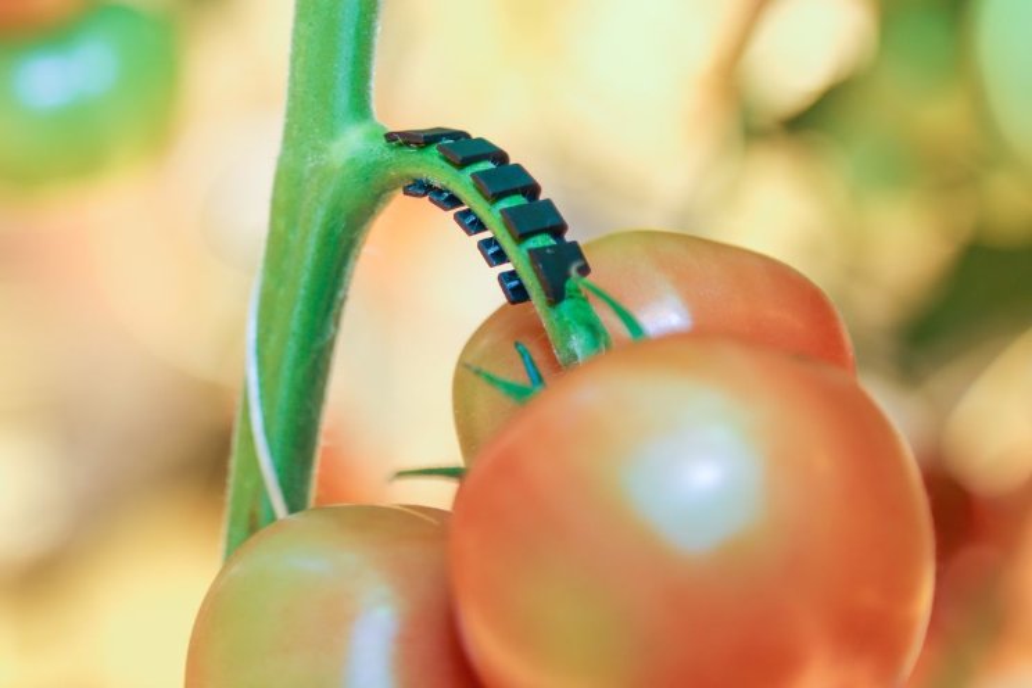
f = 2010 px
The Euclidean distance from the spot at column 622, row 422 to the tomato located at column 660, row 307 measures 5.2 cm.
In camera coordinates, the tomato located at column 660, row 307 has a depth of 29.8 cm.
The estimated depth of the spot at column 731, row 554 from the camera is 24.6 cm.
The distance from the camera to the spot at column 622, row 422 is 25.0 cm.
